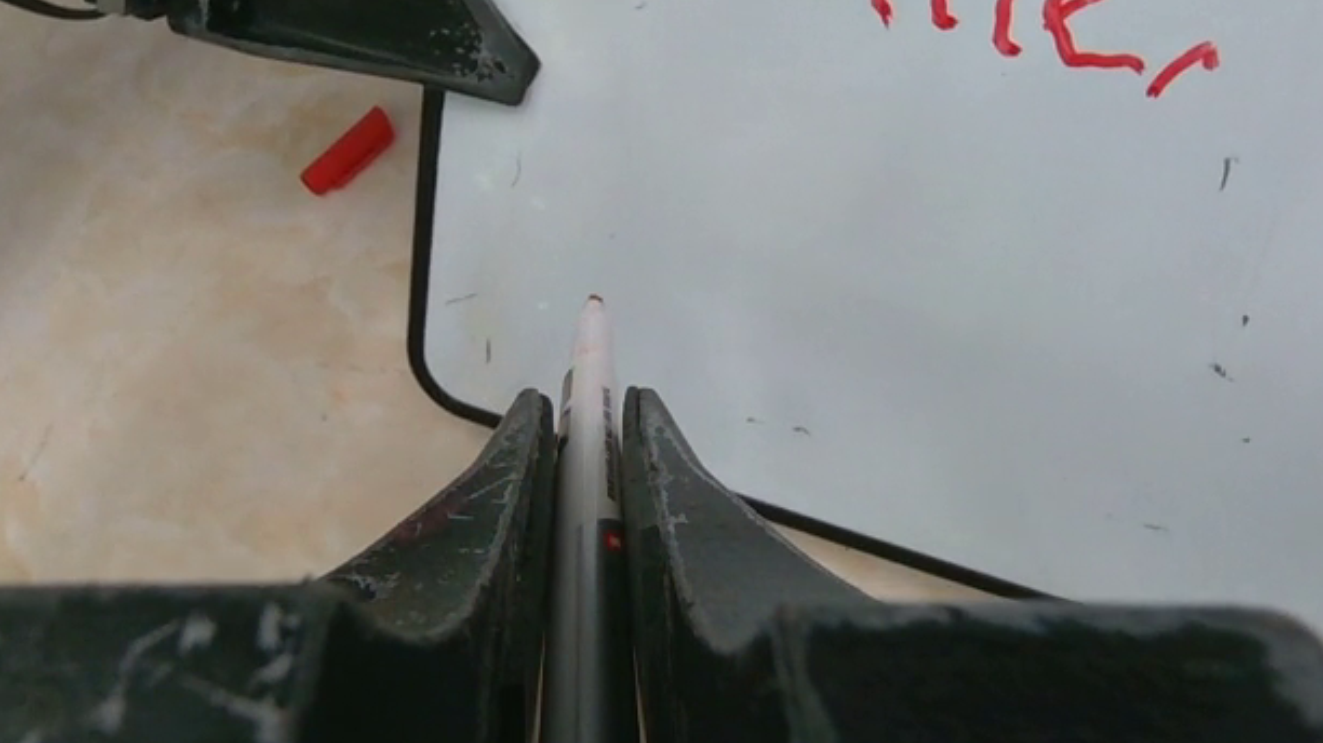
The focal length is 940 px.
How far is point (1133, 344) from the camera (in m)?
0.22
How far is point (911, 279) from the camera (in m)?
0.23
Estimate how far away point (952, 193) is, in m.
0.22
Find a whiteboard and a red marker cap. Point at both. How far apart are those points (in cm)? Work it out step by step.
Whiteboard: pixel (1094, 333), depth ≈ 22.5 cm
Red marker cap: pixel (368, 134), depth ≈ 36.5 cm
Offset across the image ≈ 22.5 cm
Depth offset = 36.5 − 22.5 = 14.0 cm
Distance = √(offset across the image² + depth offset²) = √(22.5² + 14.0²) = 26.5 cm
